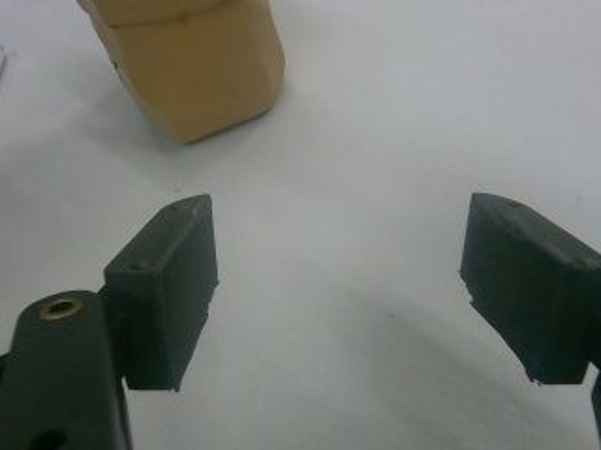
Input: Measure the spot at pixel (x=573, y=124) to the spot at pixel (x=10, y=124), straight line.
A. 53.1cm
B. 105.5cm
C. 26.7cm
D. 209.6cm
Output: C. 26.7cm
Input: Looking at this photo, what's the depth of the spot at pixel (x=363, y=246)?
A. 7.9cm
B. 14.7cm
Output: B. 14.7cm
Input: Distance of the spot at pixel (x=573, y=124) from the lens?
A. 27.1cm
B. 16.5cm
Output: B. 16.5cm
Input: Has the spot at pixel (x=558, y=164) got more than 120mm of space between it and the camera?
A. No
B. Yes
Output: B. Yes
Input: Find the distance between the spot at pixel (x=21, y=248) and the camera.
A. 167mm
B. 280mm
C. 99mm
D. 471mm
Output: A. 167mm
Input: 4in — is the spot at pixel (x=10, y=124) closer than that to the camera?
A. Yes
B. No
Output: B. No
